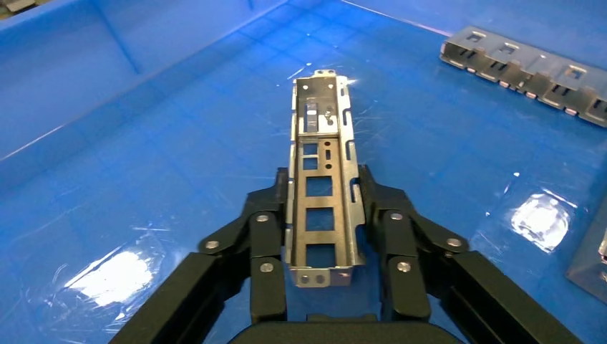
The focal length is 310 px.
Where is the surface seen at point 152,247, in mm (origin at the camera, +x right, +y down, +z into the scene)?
(-93, 44, 190)

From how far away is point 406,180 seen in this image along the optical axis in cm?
20.1

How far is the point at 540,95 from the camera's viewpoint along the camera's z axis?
0.225 m

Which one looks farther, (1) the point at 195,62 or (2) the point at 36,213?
(1) the point at 195,62

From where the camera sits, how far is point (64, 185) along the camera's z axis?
224 mm

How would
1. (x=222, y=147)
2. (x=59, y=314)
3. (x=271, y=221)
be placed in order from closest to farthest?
(x=271, y=221) < (x=59, y=314) < (x=222, y=147)

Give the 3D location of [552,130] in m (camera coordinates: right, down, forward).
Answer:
(0.170, -0.031, 0.212)

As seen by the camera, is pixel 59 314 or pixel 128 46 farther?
pixel 128 46

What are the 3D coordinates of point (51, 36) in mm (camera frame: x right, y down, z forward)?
(-188, -103, 229)

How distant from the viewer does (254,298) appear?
0.085 meters

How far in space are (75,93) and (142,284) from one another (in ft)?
0.599

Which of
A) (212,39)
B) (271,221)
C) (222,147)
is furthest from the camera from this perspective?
(212,39)

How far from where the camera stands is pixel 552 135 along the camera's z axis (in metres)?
0.209

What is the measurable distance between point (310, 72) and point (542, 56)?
0.180 meters

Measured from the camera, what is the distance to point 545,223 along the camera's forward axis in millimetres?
175

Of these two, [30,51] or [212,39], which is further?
[212,39]

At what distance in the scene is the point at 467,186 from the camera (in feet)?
0.636

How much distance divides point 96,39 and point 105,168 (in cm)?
10.9

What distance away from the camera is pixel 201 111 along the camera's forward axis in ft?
0.834

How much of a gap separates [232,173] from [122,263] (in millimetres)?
86

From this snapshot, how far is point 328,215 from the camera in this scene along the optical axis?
0.599ft

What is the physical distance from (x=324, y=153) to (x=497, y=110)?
135 millimetres

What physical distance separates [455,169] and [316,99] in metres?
0.107
